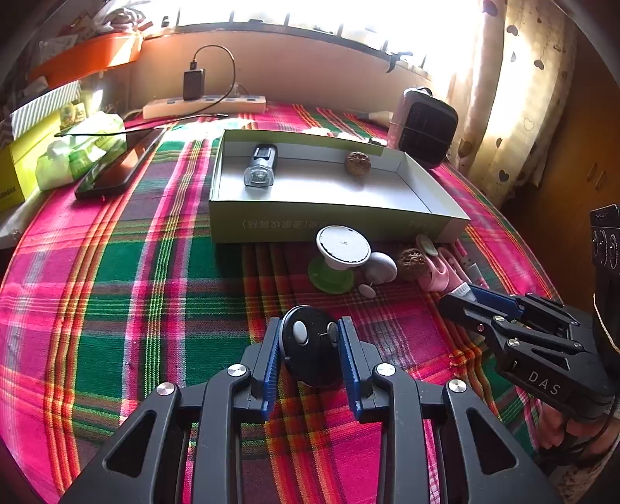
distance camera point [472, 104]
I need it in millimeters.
381mm
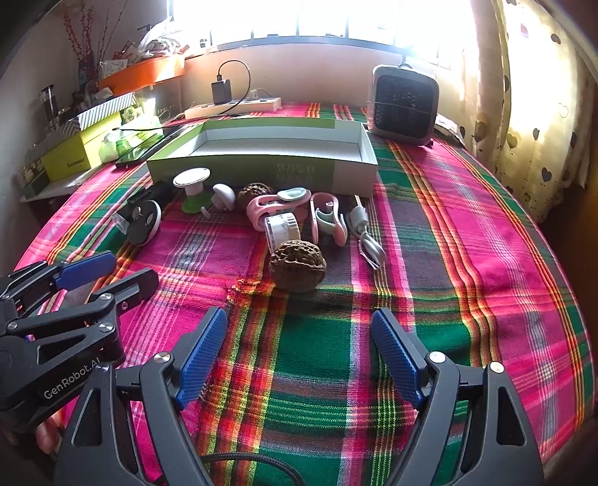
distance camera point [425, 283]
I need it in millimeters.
138mm
